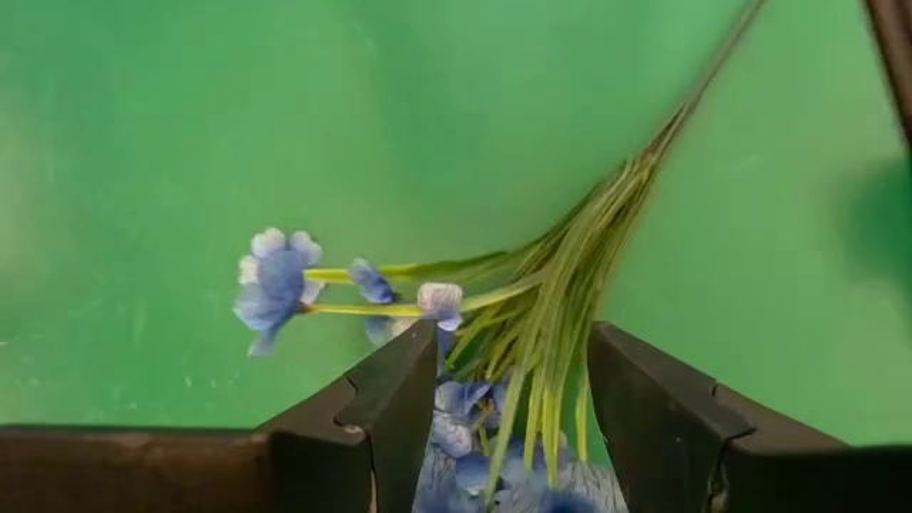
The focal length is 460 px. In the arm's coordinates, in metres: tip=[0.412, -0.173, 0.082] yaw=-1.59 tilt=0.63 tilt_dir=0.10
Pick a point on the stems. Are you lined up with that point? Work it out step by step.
Stems: pixel (549, 355)
Where the gripper would land if it went straight down: (503, 364)
Offset right in the picture ≈ 0.019 m
Offset up in the picture ≈ 0.003 m
Picture right, in the arm's axes = (cos(yaw), sin(yaw)) = (cos(-1.59), sin(-1.59)) = (-0.019, -1.000)
Picture up, in the arm's axes = (-sin(yaw), cos(yaw)) = (1.000, -0.019)
Move = offset right · picture right + offset up · picture up = 0.019 · (-0.019, -1.000) + 0.003 · (1.000, -0.019) = (0.003, -0.019) m
Goal = tip + move = (0.412, -0.173) + (0.003, -0.019) = (0.415, -0.192) m
Length of the move = √(0.003² + (-0.019)²) = 0.019 m
Lined up (within 0.02 m)? 0.019 < 0.02, so yes
